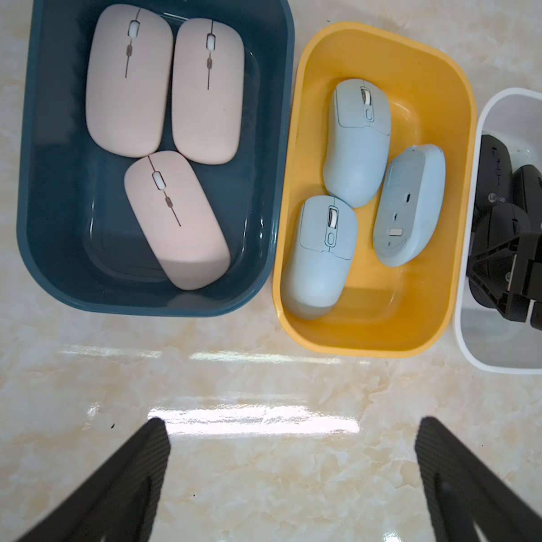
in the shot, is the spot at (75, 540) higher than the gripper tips nope
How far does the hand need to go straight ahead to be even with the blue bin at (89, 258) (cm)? 16.1 cm
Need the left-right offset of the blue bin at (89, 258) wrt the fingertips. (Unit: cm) left 16.8 cm
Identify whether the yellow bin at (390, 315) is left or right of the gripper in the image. right
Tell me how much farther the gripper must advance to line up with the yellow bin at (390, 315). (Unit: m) 0.199 m
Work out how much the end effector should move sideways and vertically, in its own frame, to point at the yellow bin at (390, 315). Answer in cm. right 9.9 cm, then down 9.8 cm
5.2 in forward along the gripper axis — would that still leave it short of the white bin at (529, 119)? yep
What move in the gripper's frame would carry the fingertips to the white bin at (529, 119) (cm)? right 24.2 cm, then up 7.2 cm, then forward 28.1 cm
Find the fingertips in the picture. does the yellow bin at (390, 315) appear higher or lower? higher
